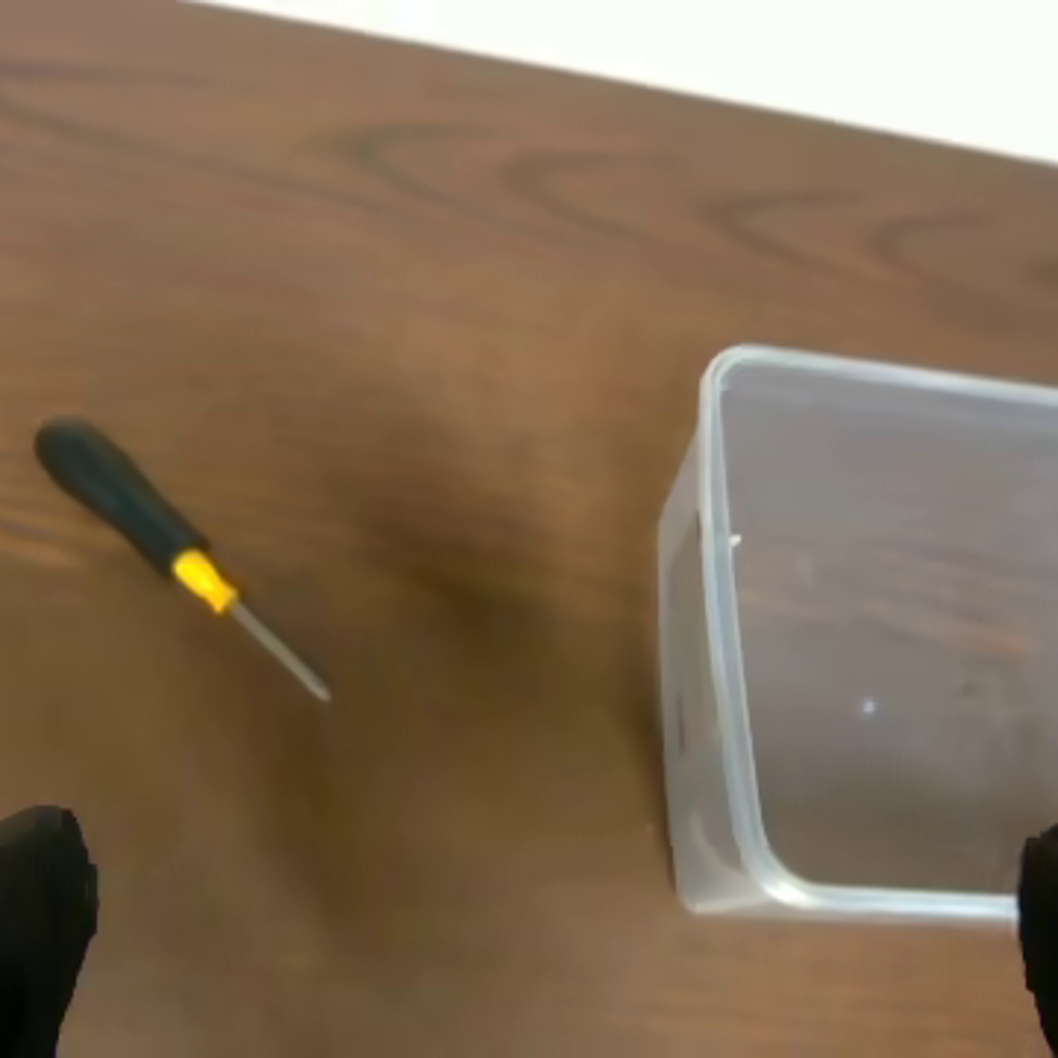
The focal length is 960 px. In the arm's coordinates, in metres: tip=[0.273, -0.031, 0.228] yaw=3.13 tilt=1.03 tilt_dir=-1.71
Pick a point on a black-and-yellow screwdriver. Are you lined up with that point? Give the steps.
Black-and-yellow screwdriver: at (174, 553)
Spot straight below the gripper: (393, 1039)
Offset right in the picture ≈ -0.095 m
Offset up in the picture ≈ 0.154 m
Picture right, in the arm's axes = (cos(yaw), sin(yaw)) = (cos(3.13), sin(3.13)) = (-1.000, 0.012)
Picture up, in the arm's axes = (-sin(yaw), cos(yaw)) = (-0.012, -1.000)
Move = offset right * picture right + offset up * picture up = -0.095 * (-1.000, 0.012) + 0.154 * (-0.012, -1.000) = (0.093, -0.155) m
Goal = tip + move = (0.273, -0.031) + (0.093, -0.155) = (0.366, -0.186) m
Length of the move = sqrt(0.093^2 + (-0.155)^2) = 0.181 m
Lined up (within 0.02 m)? 0.181 >= 0.02, so no
